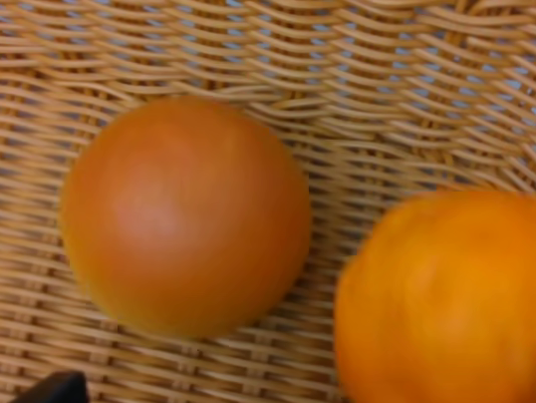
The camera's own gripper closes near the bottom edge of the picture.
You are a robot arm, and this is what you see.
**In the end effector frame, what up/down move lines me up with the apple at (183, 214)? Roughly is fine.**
up by 2 cm

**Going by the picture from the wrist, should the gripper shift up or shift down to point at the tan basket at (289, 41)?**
up

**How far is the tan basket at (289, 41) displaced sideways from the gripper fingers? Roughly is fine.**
left by 1 cm

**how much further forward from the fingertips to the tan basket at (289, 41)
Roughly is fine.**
about 10 cm

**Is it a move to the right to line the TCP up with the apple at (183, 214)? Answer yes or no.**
no

